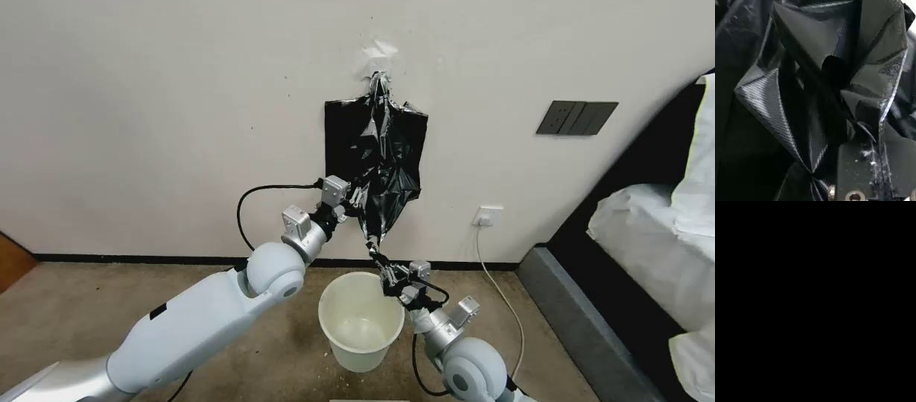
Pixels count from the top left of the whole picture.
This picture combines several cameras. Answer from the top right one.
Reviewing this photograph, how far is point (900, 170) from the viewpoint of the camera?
0.117 meters

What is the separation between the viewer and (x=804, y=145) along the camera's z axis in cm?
15.8

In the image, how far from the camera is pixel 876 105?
134mm

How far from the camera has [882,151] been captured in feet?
0.424

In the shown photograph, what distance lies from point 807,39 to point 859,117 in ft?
0.143

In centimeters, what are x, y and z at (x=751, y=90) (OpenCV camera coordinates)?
(-3.6, -0.4, 16.6)

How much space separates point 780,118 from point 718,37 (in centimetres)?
16.0

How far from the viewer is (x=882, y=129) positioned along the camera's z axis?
0.135 m

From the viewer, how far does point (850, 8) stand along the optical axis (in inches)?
6.38

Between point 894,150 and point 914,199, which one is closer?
point 914,199

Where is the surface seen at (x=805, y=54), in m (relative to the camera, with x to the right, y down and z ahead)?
(-0.005, -0.018, 0.152)

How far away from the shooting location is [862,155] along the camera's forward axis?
0.423 ft

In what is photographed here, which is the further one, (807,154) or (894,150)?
(807,154)

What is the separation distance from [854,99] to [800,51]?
0.120ft

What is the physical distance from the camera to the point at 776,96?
6.39 inches
